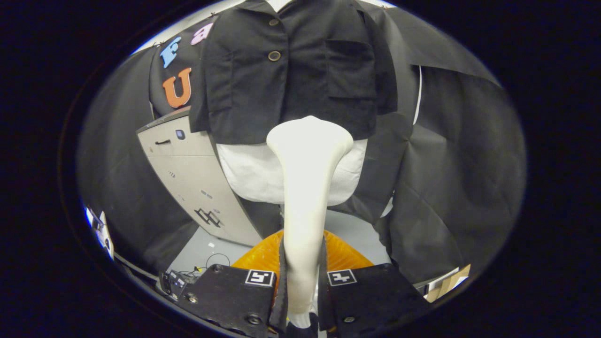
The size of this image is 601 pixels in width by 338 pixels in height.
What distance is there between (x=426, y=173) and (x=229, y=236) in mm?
1162

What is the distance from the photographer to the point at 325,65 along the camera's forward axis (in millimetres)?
193

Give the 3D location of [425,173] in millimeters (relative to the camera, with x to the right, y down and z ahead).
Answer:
(565, 16, 541)

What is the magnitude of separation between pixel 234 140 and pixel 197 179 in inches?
12.16

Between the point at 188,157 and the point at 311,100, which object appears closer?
the point at 311,100

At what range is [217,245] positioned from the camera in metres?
0.915

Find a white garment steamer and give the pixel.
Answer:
(305, 188)

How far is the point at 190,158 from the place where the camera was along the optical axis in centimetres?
38.6

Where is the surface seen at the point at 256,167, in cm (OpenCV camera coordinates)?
(-11.0, -0.9, 33.1)

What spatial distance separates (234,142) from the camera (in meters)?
0.292

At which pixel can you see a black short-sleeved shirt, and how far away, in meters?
(291,70), 0.204 meters

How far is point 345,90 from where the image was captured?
220 millimetres

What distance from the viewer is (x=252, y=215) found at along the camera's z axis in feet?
1.868

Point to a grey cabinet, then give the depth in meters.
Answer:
(197, 183), 0.467 meters

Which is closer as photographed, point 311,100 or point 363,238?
point 311,100

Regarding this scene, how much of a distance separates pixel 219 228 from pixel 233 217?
0.277 m

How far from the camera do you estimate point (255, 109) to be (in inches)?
9.81

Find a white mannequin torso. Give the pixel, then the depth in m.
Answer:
(249, 171), 0.340 m

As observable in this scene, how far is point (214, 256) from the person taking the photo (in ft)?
2.705

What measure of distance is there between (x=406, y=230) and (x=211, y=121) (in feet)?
3.224
